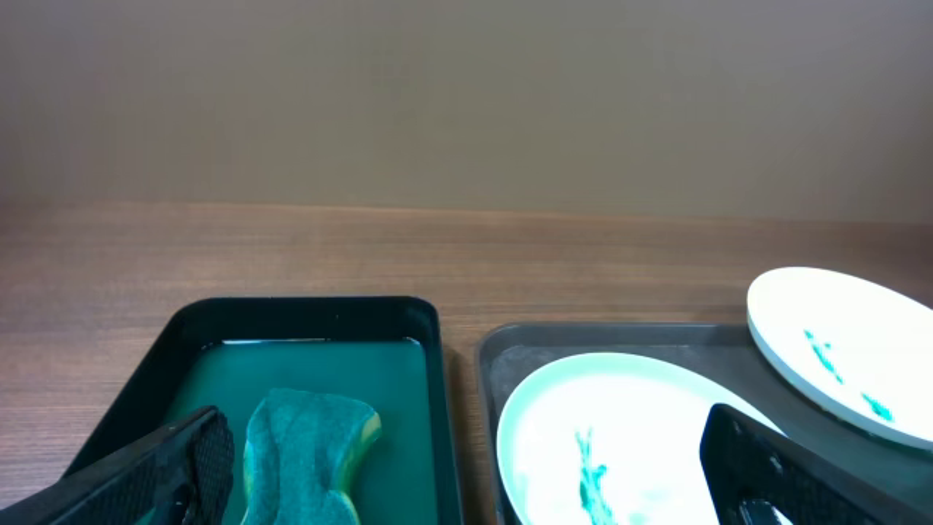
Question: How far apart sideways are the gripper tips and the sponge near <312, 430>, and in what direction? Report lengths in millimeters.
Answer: 86 mm to the left to line up with the sponge near <312, 430>.

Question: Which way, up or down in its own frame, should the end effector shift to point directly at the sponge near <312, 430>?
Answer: In the gripper frame, the vertical direction toward the sponge near <312, 430> is down.

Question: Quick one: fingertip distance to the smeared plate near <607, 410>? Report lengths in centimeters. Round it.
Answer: approx 26 cm

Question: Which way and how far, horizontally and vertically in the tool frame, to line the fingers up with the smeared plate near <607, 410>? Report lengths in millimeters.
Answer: The sideways and vertical offset from the gripper's axis to the smeared plate near <607, 410> is 97 mm to the right and 163 mm down.

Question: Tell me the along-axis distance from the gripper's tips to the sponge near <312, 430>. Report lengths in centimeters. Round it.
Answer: The sponge near <312, 430> is 12 cm ahead.

